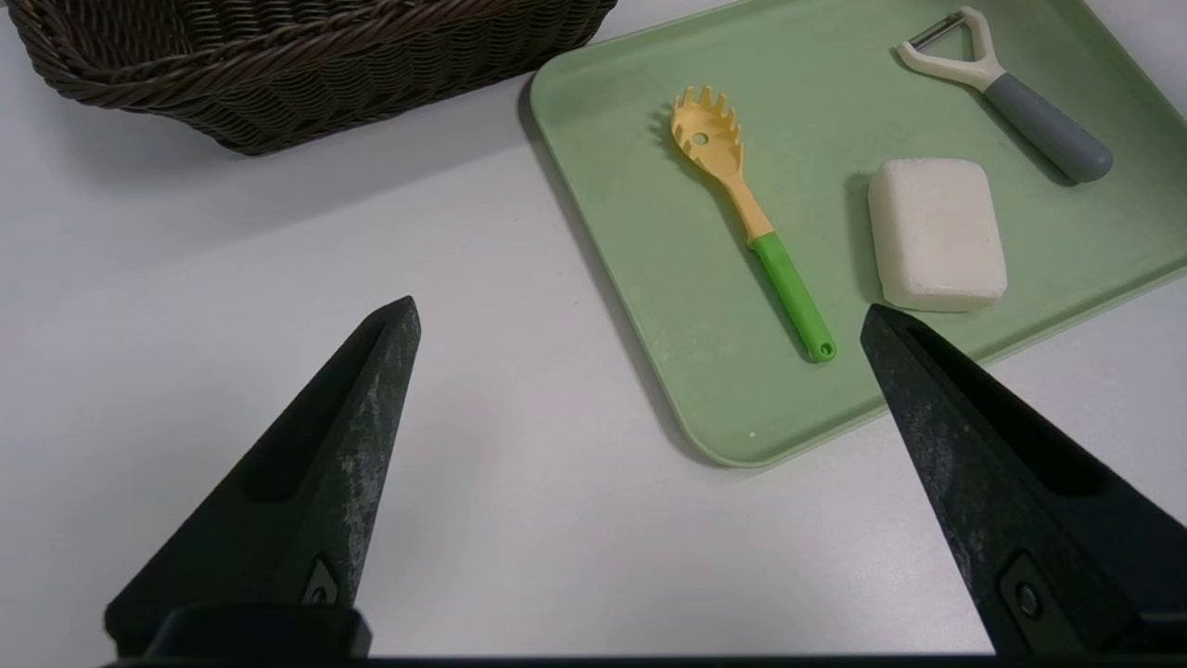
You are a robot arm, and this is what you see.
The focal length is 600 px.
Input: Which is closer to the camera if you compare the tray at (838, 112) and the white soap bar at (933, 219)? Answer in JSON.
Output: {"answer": "white soap bar"}
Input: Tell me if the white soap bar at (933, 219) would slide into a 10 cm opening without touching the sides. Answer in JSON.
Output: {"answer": true}
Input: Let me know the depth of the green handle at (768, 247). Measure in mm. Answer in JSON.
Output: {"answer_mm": 324}
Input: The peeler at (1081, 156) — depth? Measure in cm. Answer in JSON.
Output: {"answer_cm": 34.8}
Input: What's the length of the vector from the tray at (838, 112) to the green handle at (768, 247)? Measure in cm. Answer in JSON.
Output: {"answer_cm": 11.8}
